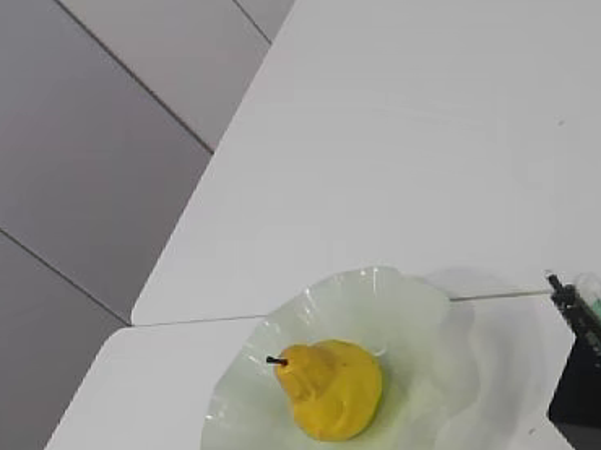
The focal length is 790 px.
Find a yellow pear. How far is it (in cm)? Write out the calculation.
Position in the image: (330, 379)
Endpoints: (315, 344), (356, 434)
Size in pixels = sqrt((356 - 315)**2 + (434 - 344)**2) = 99 px
True size ~ 7.1 cm
Distance = focal length * true size / size in pixels = 790 * 7.1 / 99 = 56.7 cm
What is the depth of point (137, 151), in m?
1.571
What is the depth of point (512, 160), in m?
0.663
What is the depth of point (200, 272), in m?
0.908
